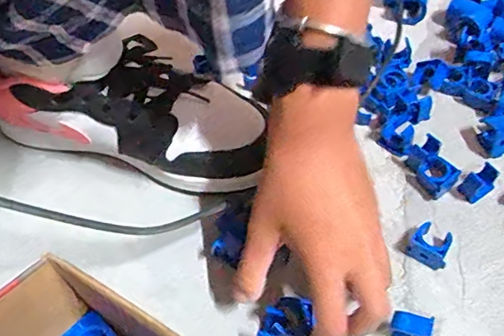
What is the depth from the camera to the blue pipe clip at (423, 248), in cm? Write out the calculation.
Opposite edges: (409, 233), (446, 253)
Physical size across the line of sight ≈ 3.1 cm
Size in pixels = √((446 − 409)² + (253 − 233)²) = 42 px
Focal length ≈ 490 px
Depth = focal length × physical size ÷ size in pixels = 490 × 3.1 ÷ 42 = 36.2 cm
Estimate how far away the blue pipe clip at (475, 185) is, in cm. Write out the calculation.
Opposite edges: (462, 196), (496, 169)
Physical size across the line of sight ≈ 3.5 cm
Size in pixels = √((496 − 462)² + (196 − 169)²) = 43 px
Depth = focal length × physical size ÷ size in pixels = 490 × 3.5 ÷ 43 = 39.9 cm
